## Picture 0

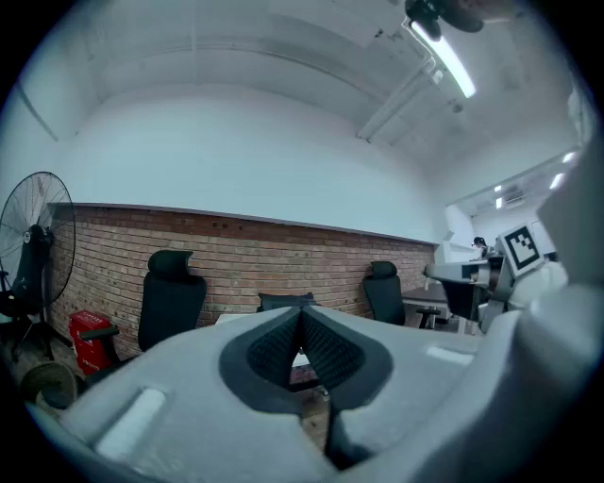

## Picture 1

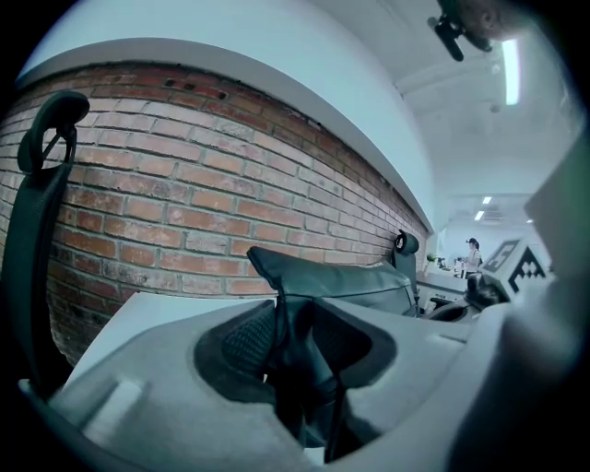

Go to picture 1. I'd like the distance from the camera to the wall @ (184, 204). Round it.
0.3m
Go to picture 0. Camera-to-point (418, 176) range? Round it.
2.1m
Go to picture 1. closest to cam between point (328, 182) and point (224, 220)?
point (224, 220)
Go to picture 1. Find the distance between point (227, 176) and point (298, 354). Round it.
0.4m
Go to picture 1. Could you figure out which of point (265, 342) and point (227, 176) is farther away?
point (227, 176)
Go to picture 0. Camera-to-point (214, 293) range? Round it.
0.8m
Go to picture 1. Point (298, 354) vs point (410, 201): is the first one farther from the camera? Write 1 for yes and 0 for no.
0
